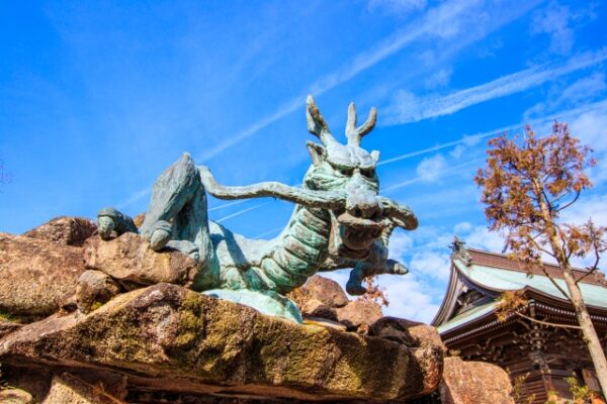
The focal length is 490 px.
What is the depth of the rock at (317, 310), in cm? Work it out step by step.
Opposite edges: (300, 309), (336, 313)
Real span ≈ 32.6 cm
Span in the image = √((336 - 300)² + (313 - 309)²) = 36 px
Distance = focal length · real span / span in the image = 490 · 32.6 / 36 = 443.7 cm
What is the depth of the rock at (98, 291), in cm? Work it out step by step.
Opposite edges: (75, 291), (120, 291)
Real span ≈ 21.9 cm
Span in the image = 120 - 75 = 45 px
Distance = focal length · real span / span in the image = 490 · 21.9 / 45 = 238.5 cm
